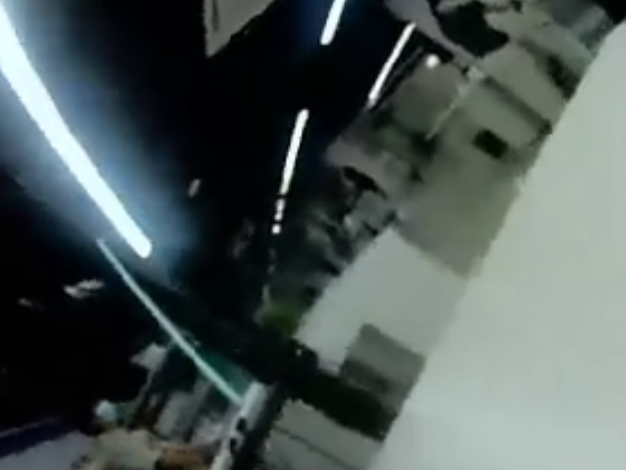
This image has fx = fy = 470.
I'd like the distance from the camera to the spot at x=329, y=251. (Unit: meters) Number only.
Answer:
5.224
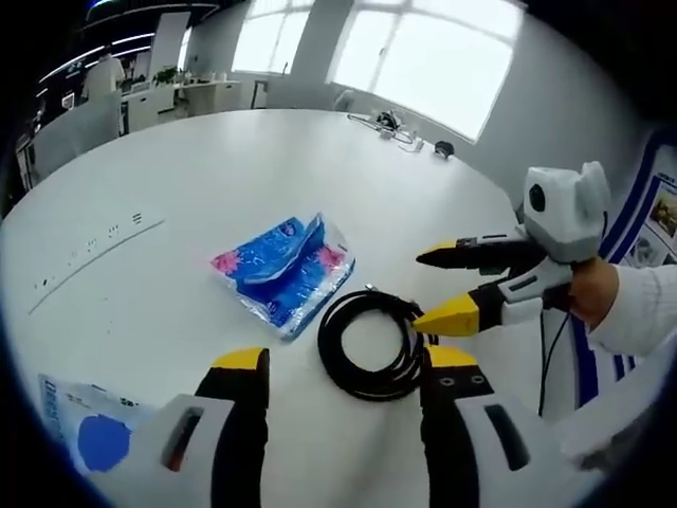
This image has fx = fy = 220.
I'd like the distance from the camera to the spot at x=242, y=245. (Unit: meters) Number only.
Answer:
0.230
